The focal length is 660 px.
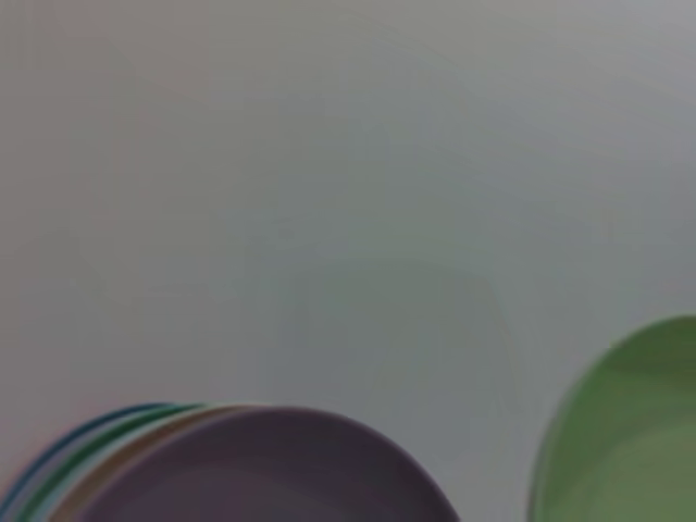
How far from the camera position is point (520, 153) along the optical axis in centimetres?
56.7

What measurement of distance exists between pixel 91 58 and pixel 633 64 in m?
0.464

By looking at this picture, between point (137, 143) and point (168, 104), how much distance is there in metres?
0.037

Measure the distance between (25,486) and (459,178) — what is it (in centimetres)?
38.3

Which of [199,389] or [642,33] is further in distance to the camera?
[642,33]

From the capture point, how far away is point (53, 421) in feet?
1.426

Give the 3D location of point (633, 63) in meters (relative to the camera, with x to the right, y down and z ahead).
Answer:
(0.266, -0.182, 0.608)

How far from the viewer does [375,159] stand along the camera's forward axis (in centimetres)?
53.5

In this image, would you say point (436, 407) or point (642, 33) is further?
point (642, 33)

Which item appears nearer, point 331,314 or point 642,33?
point 331,314

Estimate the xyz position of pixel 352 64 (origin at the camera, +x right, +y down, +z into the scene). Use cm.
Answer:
(1.0, -16.1, 53.6)

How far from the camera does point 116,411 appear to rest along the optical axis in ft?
1.457

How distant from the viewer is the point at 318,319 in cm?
49.8

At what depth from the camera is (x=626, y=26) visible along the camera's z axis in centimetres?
60.9

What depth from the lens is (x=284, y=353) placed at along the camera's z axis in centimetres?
48.6

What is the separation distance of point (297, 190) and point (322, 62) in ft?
0.349

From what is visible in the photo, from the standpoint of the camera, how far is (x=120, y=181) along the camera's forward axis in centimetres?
47.8
